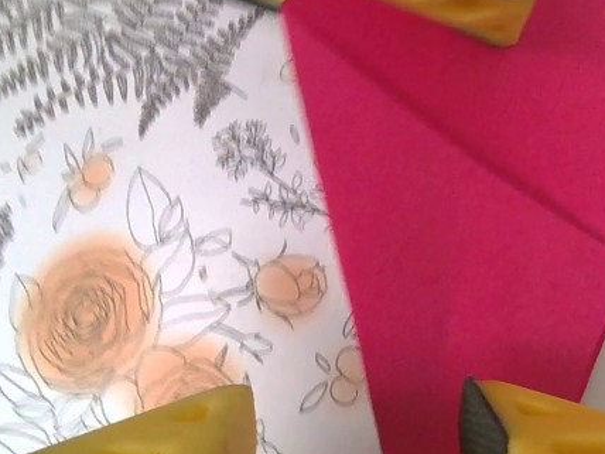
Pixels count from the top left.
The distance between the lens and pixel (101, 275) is 16.1cm.
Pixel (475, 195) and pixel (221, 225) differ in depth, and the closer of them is pixel (475, 195).
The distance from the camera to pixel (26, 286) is 16.7cm.
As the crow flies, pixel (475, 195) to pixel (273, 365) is 6.5cm.
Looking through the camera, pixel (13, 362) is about 16.0cm away.
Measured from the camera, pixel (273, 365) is 13.9cm away.
